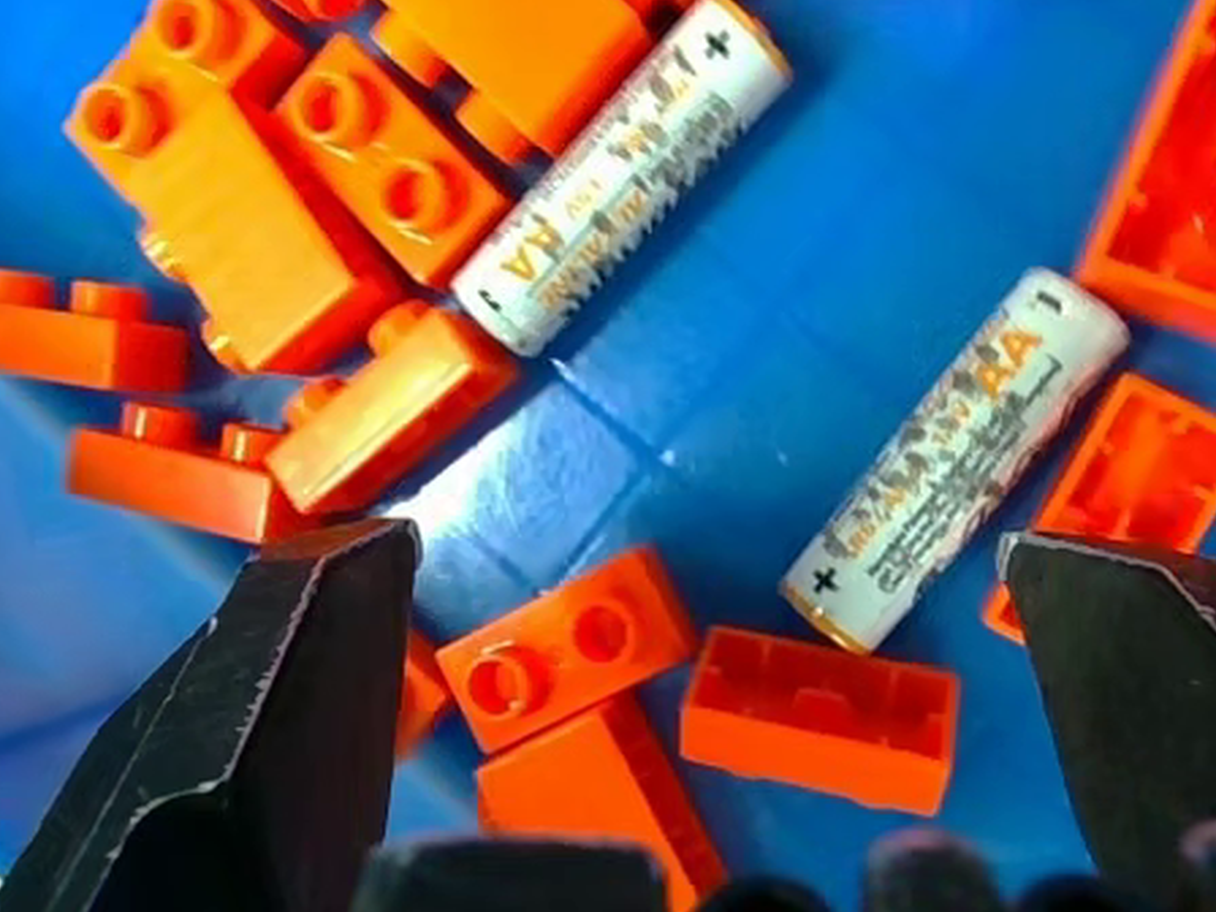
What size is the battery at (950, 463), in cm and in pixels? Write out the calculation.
Physical size ≈ 4.8 cm
Opposite edges: (816, 629), (1088, 294)
Apparent size = √((1088 − 816)² + (629 − 294)²) = 432 px
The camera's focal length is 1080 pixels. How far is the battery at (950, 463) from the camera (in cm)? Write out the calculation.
Distance = focal length × physical size ÷ apparent size = 1080 × 4.8 ÷ 432 = 12.0 cm
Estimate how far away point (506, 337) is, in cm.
13.0
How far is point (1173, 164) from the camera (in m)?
0.112
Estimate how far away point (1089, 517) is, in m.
0.120
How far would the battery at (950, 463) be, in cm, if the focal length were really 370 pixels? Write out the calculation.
Distance = focal length × physical size ÷ apparent size = 370 × 4.8 ÷ 432 = 4.1 cm
